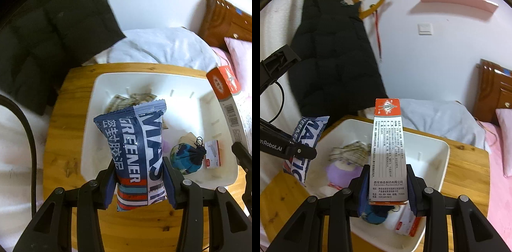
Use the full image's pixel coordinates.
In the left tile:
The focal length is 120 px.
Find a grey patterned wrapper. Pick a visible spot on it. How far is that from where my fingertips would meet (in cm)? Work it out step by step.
Where the fingertips would meet: at (138, 160), depth: about 13.1 cm
Grey patterned wrapper: at (125, 101), depth: about 28.7 cm
Ahead = object depth - fingertip depth = 28.7 - 13.1 = 15.6 cm
Right of the fingertips: about -3.1 cm
Down from the fingertips: about -10.5 cm
Straight-line distance = sqrt(ahead^2 + right^2 + down^2) = sqrt(15.6^2 + (-3.1)^2 + (-10.5)^2) = 19.1 cm
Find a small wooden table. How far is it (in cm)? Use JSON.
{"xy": [61, 139], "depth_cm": 28.6}
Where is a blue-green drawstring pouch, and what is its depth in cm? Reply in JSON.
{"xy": [187, 157], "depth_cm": 22.3}
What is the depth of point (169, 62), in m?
0.42
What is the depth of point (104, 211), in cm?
23.3
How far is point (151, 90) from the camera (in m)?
0.29
